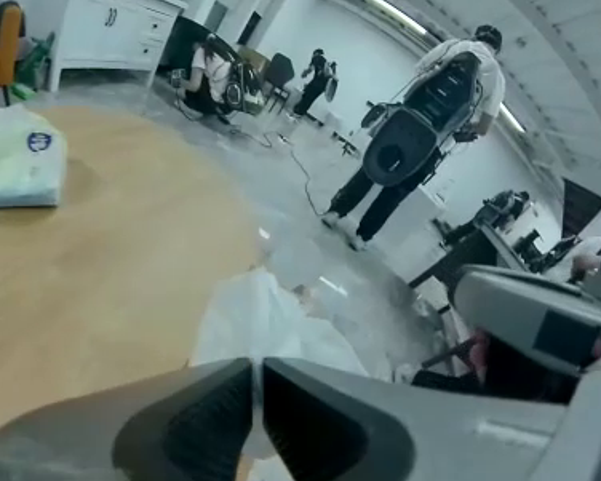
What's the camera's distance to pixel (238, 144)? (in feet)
5.6 ft

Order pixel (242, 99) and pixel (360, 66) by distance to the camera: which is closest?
pixel (242, 99)

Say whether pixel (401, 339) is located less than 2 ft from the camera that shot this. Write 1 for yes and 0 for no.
0

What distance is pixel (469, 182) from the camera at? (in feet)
14.4 ft

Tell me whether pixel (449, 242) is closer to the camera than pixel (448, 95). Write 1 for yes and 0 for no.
0

